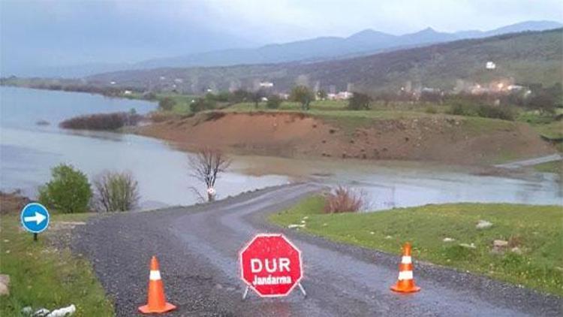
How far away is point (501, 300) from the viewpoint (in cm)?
1054

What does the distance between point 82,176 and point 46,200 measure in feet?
7.57

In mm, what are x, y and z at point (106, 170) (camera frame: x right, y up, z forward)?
(-14402, -1022, 60062)

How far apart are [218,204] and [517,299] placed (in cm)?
2790

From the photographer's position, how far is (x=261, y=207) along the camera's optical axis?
3666cm

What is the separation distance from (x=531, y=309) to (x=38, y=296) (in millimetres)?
6996

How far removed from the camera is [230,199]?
41.9m

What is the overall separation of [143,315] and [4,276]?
11.2 ft

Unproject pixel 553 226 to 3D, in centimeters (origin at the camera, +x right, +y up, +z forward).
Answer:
(626, -156, 1675)

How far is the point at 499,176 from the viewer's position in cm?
7581

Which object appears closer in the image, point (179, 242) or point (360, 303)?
point (360, 303)

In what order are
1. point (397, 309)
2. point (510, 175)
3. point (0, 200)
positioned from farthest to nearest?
point (510, 175)
point (0, 200)
point (397, 309)

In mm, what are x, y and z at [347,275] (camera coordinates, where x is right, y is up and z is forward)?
(1156, -2031, 12664)

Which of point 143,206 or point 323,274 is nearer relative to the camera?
point 323,274

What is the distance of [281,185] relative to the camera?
57188 mm

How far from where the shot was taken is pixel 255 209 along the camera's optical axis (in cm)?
3547

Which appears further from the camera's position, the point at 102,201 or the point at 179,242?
the point at 102,201

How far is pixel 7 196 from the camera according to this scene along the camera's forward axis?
153 ft

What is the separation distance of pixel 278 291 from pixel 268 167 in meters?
68.0

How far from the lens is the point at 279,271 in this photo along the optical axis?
10.4 meters

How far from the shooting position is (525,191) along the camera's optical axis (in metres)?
60.2

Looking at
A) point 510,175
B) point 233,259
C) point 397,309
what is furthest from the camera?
point 510,175

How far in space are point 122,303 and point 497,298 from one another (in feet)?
17.9
